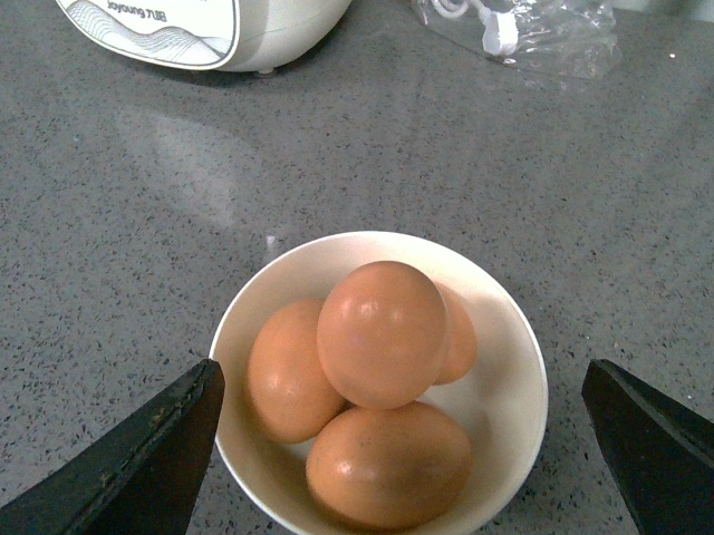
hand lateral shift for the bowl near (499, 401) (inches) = 1.8 to the right
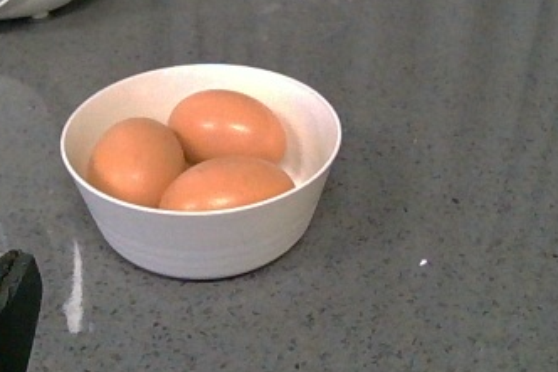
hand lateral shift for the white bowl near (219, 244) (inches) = 0.7 to the left
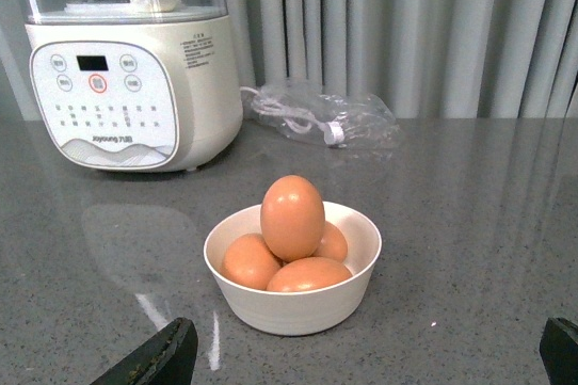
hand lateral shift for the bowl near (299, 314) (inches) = 0.9 to the left
